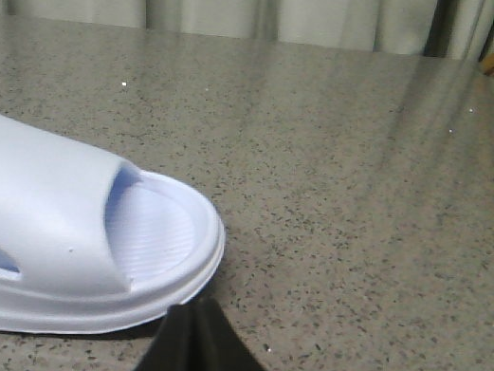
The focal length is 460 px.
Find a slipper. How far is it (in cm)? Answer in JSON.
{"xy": [25, 229], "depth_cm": 16.0}
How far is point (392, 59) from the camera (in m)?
0.571
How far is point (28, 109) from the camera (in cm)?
34.3
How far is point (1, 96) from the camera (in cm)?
35.8
